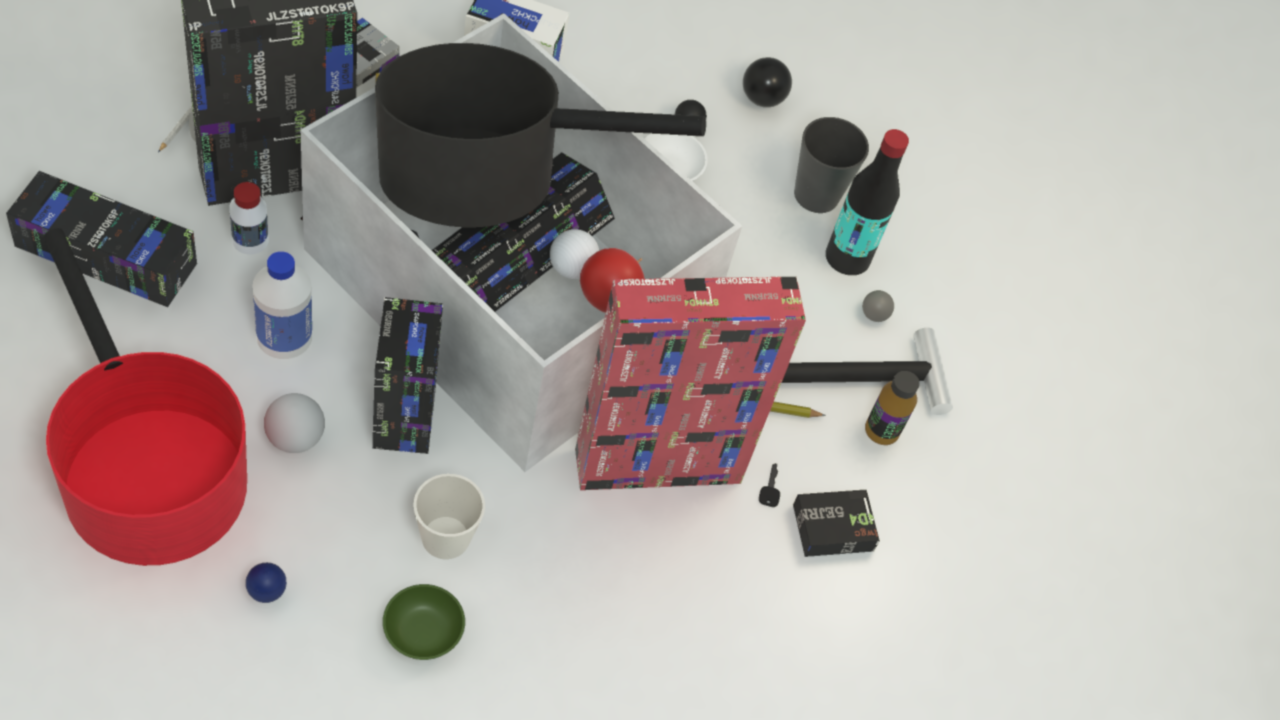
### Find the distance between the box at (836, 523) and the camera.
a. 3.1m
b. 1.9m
b

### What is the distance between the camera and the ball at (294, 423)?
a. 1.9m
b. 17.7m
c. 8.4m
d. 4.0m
a

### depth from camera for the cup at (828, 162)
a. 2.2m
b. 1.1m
a

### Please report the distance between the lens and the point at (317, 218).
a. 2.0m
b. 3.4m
a

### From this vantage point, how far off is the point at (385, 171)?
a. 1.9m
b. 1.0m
a

